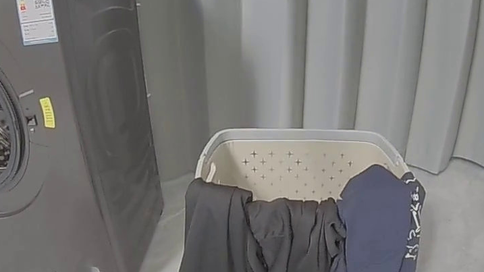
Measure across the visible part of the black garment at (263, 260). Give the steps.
True size ≈ 23.8 cm
Endpoints: (184, 250), (330, 270)
Apparent size = √((330 - 184)² + (270 - 250)²) = 147 px
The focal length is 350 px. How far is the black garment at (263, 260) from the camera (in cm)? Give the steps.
Distance = focal length × true size / apparent size = 350 × 23.8 / 147 = 56.7 cm
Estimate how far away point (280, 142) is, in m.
0.78
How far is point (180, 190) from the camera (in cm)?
119.0
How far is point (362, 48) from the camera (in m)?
1.08
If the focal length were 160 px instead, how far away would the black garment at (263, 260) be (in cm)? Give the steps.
Distance = focal length × true size / apparent size = 160 × 23.8 / 147 = 25.9 cm
